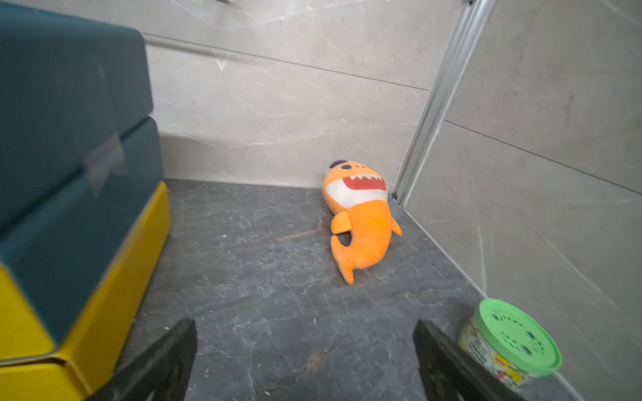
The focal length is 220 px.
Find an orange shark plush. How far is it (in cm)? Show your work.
Position in the image: (361, 222)
Opposite edges: (331, 226), (388, 207)
Size in pixels = √((388 - 331)² + (226 - 207)²) = 60 px
Real size ≈ 9.9 cm
Distance = focal length × real size / size in pixels = 220 × 9.9 / 60 = 36.3 cm
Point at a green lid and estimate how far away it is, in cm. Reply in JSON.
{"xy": [514, 337], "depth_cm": 22.4}
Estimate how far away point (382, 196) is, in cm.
37.7
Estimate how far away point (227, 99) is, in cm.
41.9
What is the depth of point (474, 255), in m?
0.429
